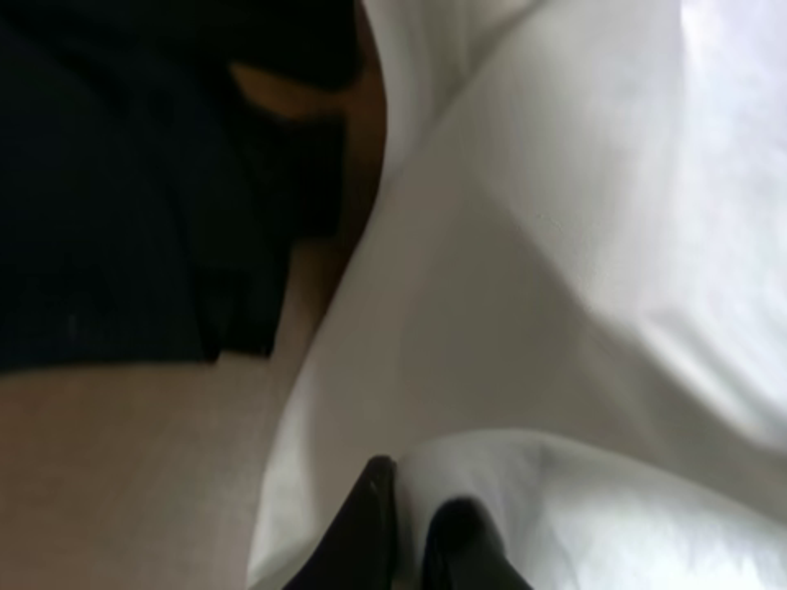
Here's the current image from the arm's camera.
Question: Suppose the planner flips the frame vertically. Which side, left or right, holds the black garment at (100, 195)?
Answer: left

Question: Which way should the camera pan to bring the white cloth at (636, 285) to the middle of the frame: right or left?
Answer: right

